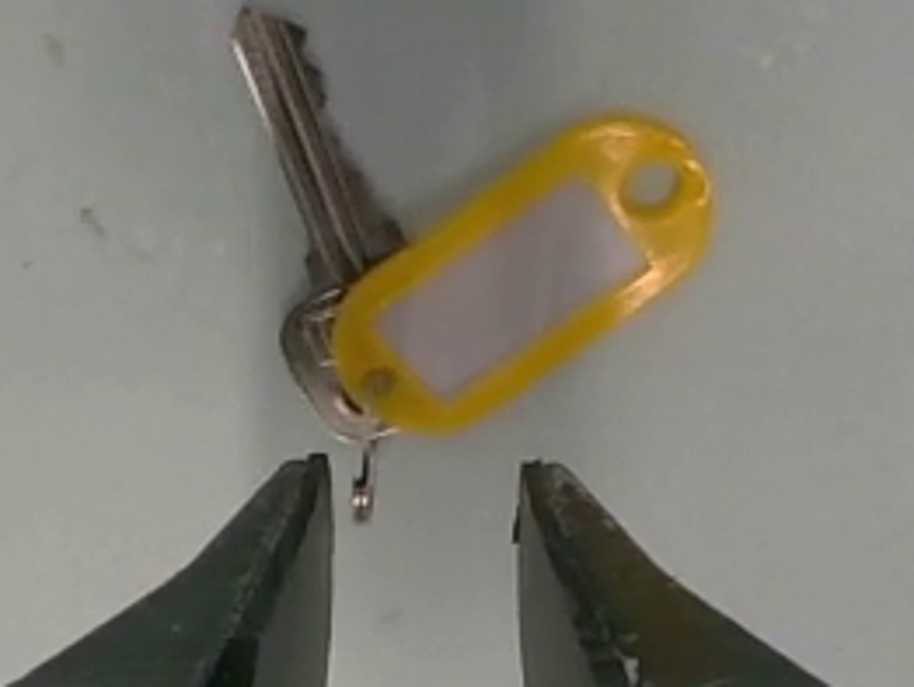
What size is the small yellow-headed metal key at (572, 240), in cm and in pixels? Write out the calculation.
Real span: about 5.1 cm
Edges: (353, 396), (695, 155)
Span in the image = sqrt((695 - 353)^2 + (396 - 155)^2) = 418 px
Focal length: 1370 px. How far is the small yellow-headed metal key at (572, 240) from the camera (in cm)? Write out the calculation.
Distance from the camera = focal length * real span / span in the image = 1370 * 5.1 / 418 = 16.7 cm
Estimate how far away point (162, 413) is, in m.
0.177
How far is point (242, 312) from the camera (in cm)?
17.1
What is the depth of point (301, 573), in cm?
11.9
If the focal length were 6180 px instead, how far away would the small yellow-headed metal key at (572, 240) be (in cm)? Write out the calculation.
Distance from the camera = focal length * real span / span in the image = 6180 * 5.1 / 418 = 75.4 cm
